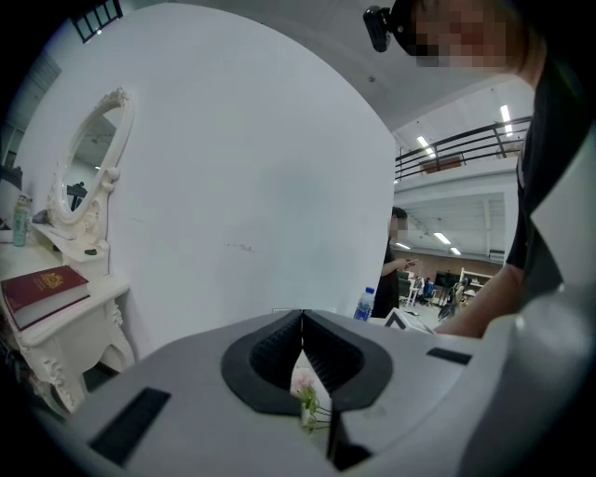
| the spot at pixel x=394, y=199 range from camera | 106.2 inches |
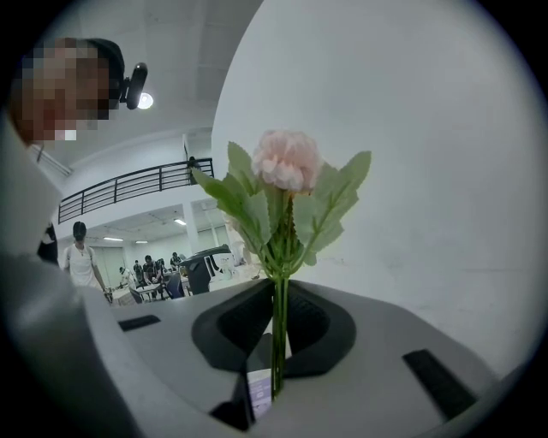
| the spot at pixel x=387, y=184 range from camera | 6.7 inches |
